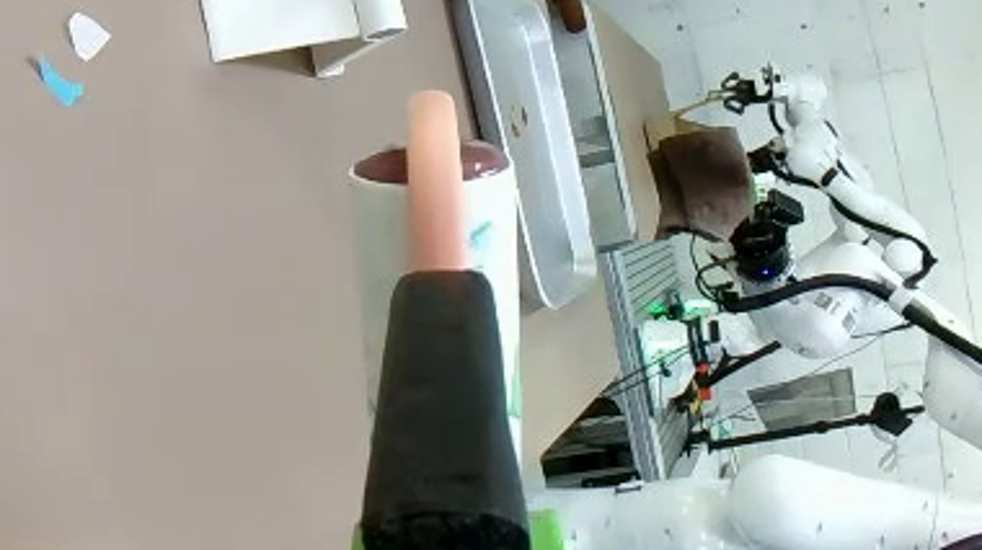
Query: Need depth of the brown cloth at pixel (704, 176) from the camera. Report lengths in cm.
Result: approx. 107.8 cm
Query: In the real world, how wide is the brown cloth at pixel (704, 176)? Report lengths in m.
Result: approx. 0.114 m
